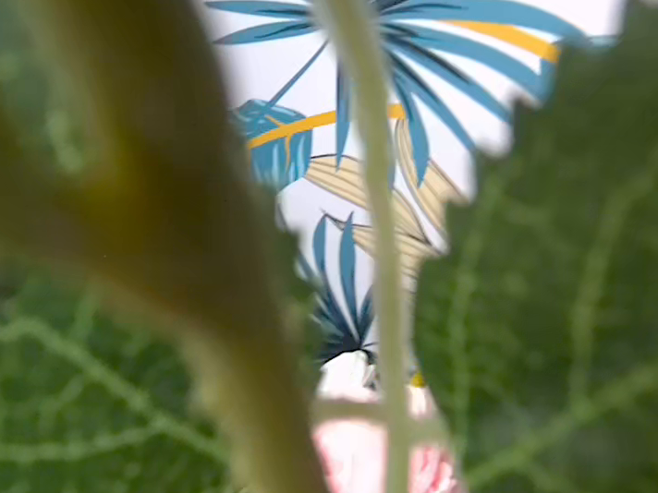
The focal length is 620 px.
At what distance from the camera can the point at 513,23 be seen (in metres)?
0.618

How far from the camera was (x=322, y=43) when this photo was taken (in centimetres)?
77.2

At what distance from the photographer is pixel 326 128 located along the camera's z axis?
2.651 feet

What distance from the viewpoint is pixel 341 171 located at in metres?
0.813
